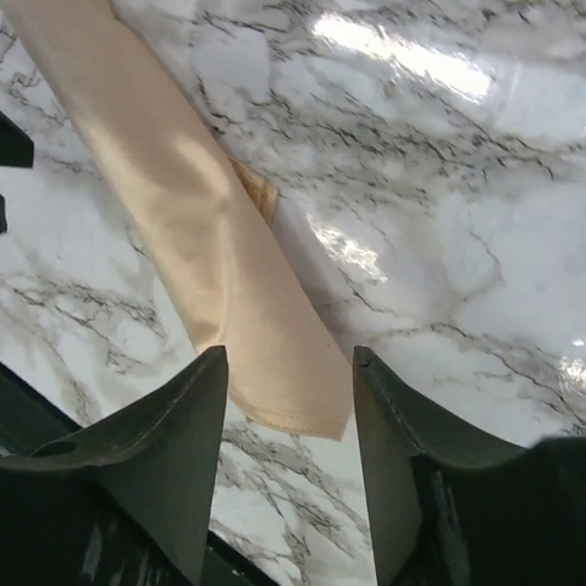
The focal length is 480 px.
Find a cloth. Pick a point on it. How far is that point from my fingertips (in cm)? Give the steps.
Where the fingertips would meet: pixel (288, 359), depth ≈ 14.9 cm
Cloth: pixel (227, 277), depth ≈ 21.0 cm
Ahead = object depth - fingertip depth = 21.0 - 14.9 = 6.1 cm
Right of the fingertips ≈ -2.9 cm
Down from the fingertips ≈ -2.7 cm
Total distance = √(ahead² + right² + down²) = √(6.1² + (-2.9)² + (-2.7)²) = 7.3 cm
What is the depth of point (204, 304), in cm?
21.8
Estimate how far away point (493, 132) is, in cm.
18.1
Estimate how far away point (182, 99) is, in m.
0.23
